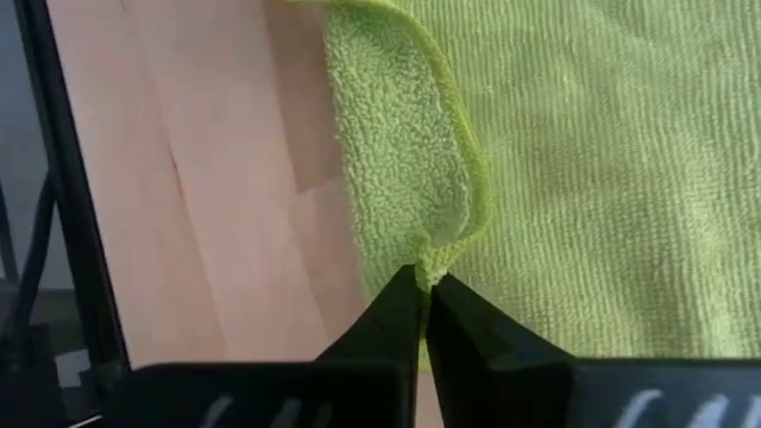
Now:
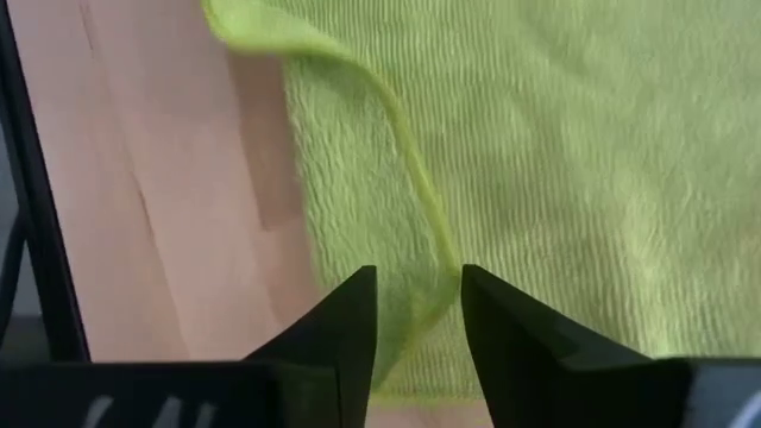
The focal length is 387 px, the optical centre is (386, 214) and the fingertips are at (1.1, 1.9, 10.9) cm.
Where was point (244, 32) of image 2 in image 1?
out of view
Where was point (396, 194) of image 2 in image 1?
[439, 151]
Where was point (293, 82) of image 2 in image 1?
[333, 35]
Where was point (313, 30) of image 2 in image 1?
out of view
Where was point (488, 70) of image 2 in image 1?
[539, 28]
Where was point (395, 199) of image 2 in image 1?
[438, 156]
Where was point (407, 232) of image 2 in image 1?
[448, 188]
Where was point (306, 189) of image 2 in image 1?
[347, 146]
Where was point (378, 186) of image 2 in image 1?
[421, 143]
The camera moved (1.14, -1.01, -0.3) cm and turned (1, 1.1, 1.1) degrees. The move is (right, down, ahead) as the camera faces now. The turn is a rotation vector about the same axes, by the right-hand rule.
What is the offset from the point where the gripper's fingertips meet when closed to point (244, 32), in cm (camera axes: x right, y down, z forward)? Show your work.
Same point in image 1: out of view, so can't triangulate
Depth by eye ≈ 13.2 cm
Right of the camera = (x - centre x) * depth / focal length = (244 - 386) * 13.2 / 387 = -4.8 cm
Down from the camera = (y - centre y) * depth / focal length = (32 - 214) * 13.2 / 387 = -6.2 cm
Offset = (right, down, depth) - fingertips = (-4.8, -6.2, 13.2) - (1.1, 1.9, 10.9) = (-5.9, -8.1, 2.3) cm
Between the fingers? no
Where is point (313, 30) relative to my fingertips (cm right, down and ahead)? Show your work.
Same point in image 1: out of view, so can't triangulate
Depth by eye ≈ 13.0 cm
Right of the camera = (x - centre x) * depth / focal length = (313 - 386) * 13.0 / 387 = -2.5 cm
Down from the camera = (y - centre y) * depth / focal length = (30 - 214) * 13.0 / 387 = -6.2 cm
Offset = (right, down, depth) - fingertips = (-2.5, -6.2, 13.0) - (1.1, 1.9, 10.9) = (-3.6, -8.1, 2.1) cm
Between the fingers? no
